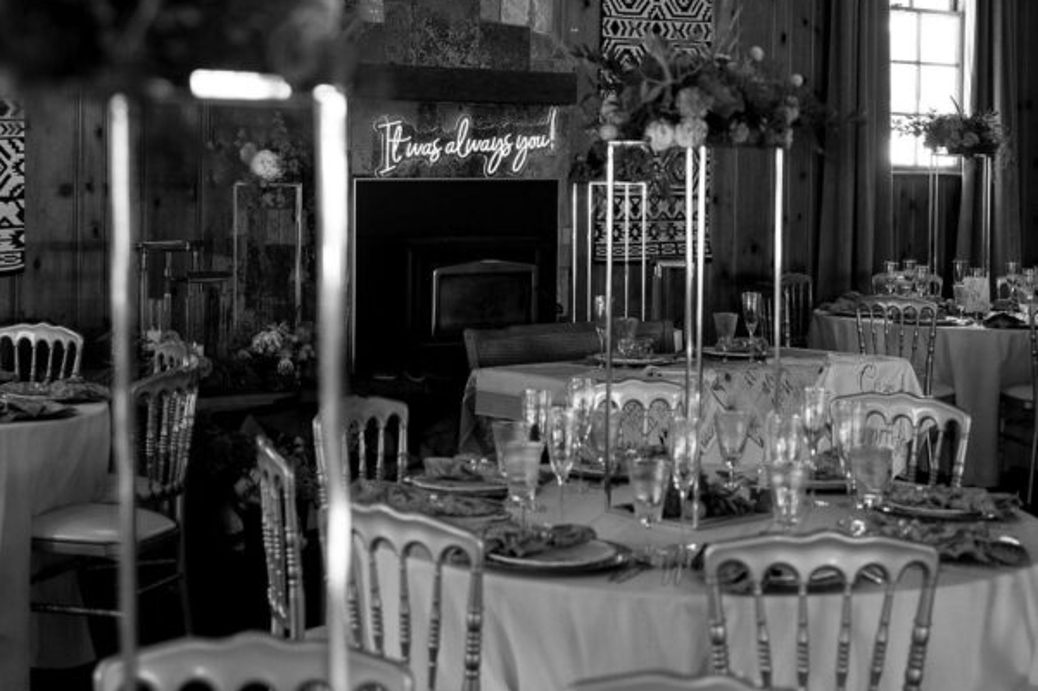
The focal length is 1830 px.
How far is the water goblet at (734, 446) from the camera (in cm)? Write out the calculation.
Edges: (730, 408), (736, 484)
Actual size ~ 16.3 cm
Apparent size = sqrt((736 - 730)**2 + (484 - 408)**2) = 76 px
Depth = focal length * actual size / apparent size = 1830 * 16.3 / 76 = 392.5 cm
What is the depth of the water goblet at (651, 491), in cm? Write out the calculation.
Edges: (648, 449), (648, 525)
Actual size ~ 15.3 cm
Apparent size = 525 - 449 = 76 px
Depth = focal length * actual size / apparent size = 1830 * 15.3 / 76 = 368.4 cm
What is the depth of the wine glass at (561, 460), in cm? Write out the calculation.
Edges: (561, 405), (561, 503)
Actual size ~ 21.1 cm
Apparent size = 503 - 405 = 98 px
Depth = focal length * actual size / apparent size = 1830 * 21.1 / 98 = 394.0 cm
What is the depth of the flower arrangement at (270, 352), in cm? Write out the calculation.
Edges: (225, 359), (316, 358)
Actual size ~ 36.3 cm
Apparent size = sqrt((316 - 225)**2 + (359 - 358)**2) = 91 px
Depth = focal length * actual size / apparent size = 1830 * 36.3 / 91 = 730.0 cm
